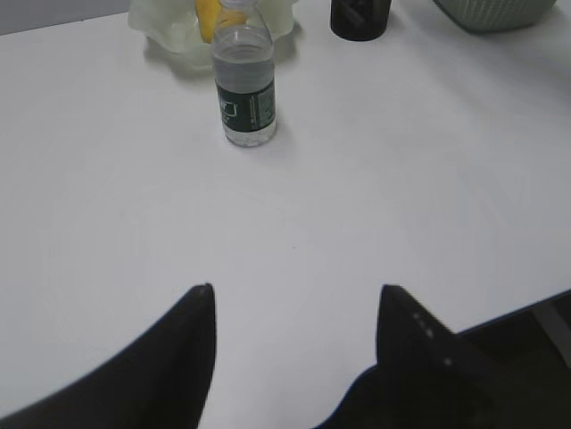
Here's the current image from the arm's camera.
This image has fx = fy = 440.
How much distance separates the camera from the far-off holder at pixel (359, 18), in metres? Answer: 0.57 m
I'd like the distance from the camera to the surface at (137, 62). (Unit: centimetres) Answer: 56 cm
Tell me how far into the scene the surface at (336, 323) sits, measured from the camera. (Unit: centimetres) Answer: 36 cm
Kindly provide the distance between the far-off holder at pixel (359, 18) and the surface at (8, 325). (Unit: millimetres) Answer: 506 mm
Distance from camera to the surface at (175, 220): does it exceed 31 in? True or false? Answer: false
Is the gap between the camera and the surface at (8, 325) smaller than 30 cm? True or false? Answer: false
